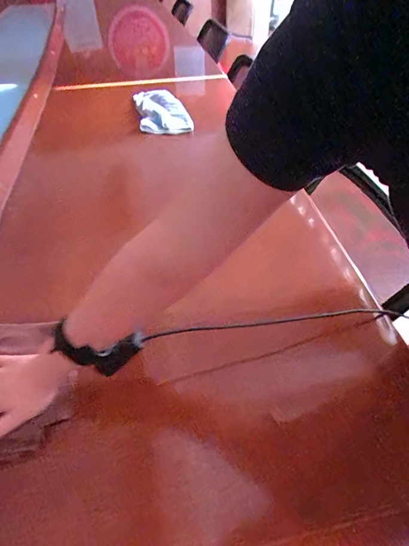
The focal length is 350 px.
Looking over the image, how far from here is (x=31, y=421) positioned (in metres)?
0.44

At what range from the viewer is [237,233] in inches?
46.09

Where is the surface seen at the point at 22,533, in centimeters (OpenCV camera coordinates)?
(-20.0, 28.5, 38.2)

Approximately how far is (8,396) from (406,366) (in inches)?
22.74

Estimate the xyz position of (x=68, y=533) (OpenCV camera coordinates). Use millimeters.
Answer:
(-151, 288, 385)

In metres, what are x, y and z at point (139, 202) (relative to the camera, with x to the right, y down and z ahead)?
(-0.196, -0.210, 1.042)

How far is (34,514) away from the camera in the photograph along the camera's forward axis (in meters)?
0.39

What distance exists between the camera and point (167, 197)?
1.07 metres

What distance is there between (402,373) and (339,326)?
113 millimetres

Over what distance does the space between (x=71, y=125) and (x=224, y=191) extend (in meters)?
0.59

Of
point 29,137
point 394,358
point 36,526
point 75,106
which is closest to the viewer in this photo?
point 36,526

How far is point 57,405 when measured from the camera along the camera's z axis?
1.505ft

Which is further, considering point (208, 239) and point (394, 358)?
point (208, 239)

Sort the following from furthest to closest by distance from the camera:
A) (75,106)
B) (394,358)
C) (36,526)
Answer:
(75,106), (394,358), (36,526)

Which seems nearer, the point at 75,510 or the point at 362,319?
the point at 75,510

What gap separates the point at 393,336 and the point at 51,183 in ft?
3.18

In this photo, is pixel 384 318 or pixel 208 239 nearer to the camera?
pixel 384 318

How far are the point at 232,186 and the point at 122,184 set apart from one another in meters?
0.36

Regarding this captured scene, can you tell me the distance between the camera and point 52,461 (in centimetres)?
43.1

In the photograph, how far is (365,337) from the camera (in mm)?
569

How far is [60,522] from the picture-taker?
0.39 m

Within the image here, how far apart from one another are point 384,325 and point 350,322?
2.00 inches

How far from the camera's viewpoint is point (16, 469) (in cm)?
41.7
